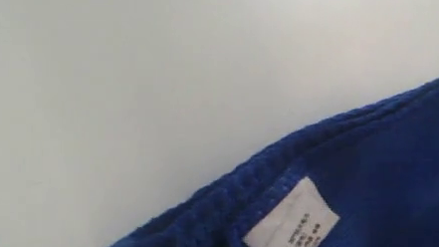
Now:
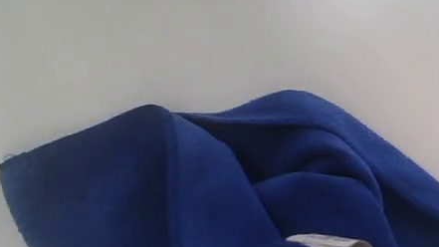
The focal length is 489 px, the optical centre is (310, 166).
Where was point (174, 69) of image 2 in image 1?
out of view
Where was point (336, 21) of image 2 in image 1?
[319, 91]
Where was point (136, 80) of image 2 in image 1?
out of view
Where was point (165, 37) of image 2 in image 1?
out of view
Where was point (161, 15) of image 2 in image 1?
out of view
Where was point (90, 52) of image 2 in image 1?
out of view
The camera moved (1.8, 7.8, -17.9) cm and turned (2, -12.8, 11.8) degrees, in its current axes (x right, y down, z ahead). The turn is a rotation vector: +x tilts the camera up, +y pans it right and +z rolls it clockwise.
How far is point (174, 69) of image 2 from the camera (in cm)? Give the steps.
Match in image 1: out of view, so can't triangulate
Depth ≈ 31.9 cm
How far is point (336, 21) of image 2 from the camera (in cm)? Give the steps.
Match in image 1: (319, 91)
Lens distortion: small
Without the rotation = (319, 91) rotated by (-2, 12.8, -11.8) degrees = (415, 95)
Shift in x = 415 − 336 = 79 px
Pixels from centre = 415 − 310 = 105 px
Depth = (focal length × move right − pixels from centre × move ahead) / shift = (489 × 1.8 − 105 × (-17.9)) / 79 = (880.2 − (-1879.5)) / 79 = 2759.7 / 79 = 34.9 cm
